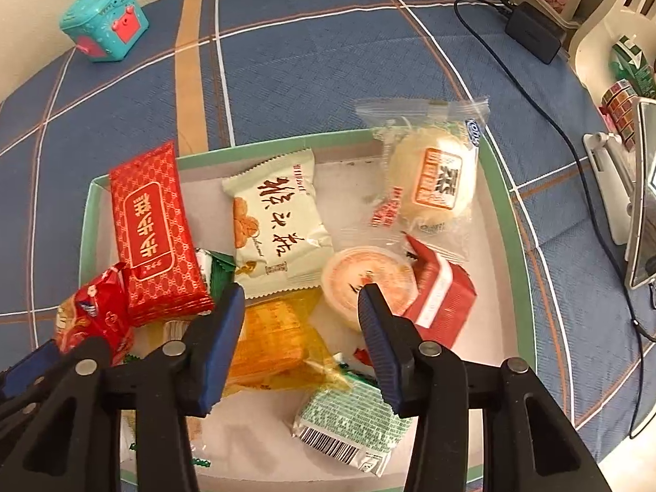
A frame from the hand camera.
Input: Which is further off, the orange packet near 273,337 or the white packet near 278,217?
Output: the white packet
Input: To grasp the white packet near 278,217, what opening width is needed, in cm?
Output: 5.2 cm
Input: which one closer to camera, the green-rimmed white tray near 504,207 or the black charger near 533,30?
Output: the green-rimmed white tray
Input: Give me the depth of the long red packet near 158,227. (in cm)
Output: 16.8 cm
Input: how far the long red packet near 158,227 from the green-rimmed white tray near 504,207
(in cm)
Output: 21.4 cm
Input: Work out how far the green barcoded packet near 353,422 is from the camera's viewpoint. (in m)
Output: 0.132 m
